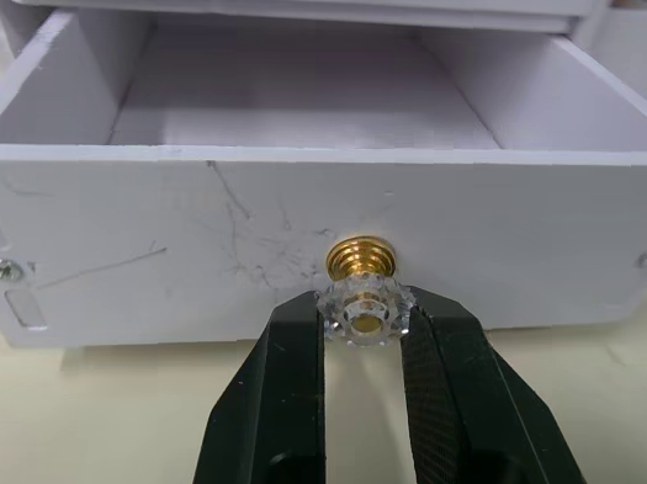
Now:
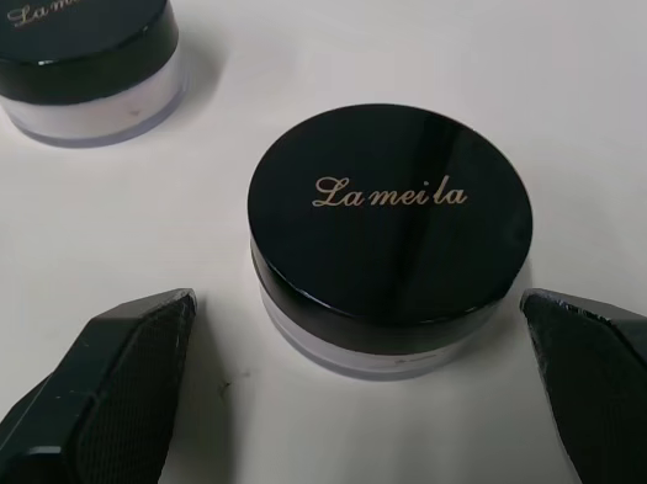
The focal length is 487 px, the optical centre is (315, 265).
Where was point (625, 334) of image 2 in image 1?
on the gripper
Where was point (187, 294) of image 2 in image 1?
on the gripper
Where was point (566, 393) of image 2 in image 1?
on the gripper
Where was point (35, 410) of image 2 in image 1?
on the gripper
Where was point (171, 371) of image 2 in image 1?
on the gripper
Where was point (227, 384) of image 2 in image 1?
moved
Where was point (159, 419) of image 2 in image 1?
on the gripper
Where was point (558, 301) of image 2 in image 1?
on the gripper
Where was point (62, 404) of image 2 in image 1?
on the gripper
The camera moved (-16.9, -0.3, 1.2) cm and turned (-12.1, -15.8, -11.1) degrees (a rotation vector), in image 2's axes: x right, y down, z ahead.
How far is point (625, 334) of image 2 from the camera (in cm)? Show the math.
In image 1: it moves with the camera, so can't triangulate
Depth ≈ 6.8 cm
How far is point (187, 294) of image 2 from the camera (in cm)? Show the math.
In image 1: it moves with the camera, so can't triangulate
Depth ≈ 9.9 cm
